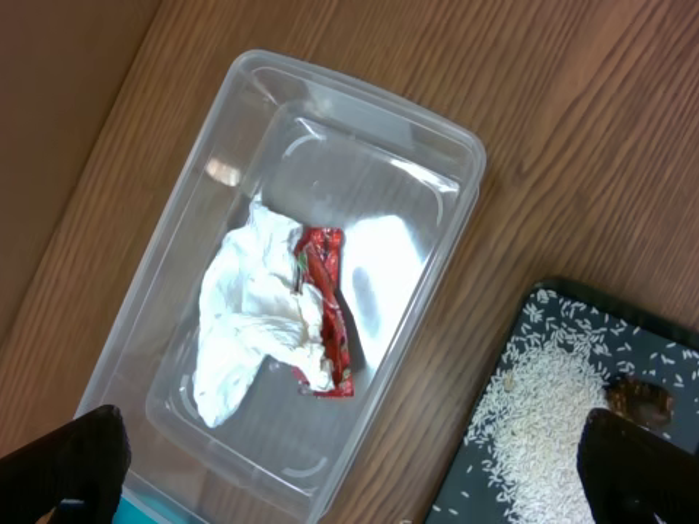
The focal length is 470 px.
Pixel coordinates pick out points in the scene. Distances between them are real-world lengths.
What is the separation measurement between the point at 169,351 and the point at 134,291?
113 mm

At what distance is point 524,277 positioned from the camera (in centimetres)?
37.2

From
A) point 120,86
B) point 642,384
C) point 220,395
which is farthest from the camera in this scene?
point 120,86

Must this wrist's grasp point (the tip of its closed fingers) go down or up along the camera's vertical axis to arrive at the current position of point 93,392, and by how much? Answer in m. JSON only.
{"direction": "down", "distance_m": 0.059}

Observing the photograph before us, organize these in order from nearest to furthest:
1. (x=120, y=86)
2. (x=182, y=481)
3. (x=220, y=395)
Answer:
(x=220, y=395) → (x=182, y=481) → (x=120, y=86)

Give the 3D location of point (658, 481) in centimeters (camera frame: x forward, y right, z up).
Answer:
(7.0, 4.7, -3.3)

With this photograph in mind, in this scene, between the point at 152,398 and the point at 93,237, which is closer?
the point at 152,398

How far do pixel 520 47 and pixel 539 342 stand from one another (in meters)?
0.24

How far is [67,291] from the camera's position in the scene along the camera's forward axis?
46.5cm

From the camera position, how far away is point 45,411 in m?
0.47

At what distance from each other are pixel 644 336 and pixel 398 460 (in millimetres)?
212

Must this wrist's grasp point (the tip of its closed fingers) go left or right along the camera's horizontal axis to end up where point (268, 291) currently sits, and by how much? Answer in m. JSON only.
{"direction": "left", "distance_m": 0.064}

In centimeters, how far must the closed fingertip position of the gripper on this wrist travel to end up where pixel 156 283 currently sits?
29.2

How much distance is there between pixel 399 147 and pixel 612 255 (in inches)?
7.24

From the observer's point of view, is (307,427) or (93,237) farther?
(93,237)

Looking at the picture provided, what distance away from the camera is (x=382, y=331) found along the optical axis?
395mm

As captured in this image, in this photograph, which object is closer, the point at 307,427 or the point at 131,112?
the point at 307,427

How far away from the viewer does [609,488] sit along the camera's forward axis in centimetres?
8.4

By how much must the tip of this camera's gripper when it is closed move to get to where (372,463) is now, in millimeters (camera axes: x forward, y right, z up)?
(297, 19, -133)

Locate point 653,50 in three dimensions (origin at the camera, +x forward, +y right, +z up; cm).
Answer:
(35.9, 23.4, 16.3)

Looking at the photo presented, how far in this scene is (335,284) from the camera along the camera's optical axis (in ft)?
1.28

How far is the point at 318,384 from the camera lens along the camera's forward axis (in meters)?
0.34

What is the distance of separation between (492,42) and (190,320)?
0.35 m

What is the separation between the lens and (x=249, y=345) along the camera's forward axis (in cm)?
35.1

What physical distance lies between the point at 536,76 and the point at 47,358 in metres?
0.52

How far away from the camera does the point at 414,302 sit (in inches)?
15.16

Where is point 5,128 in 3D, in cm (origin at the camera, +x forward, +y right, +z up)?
(38.2, -28.1, 10.9)
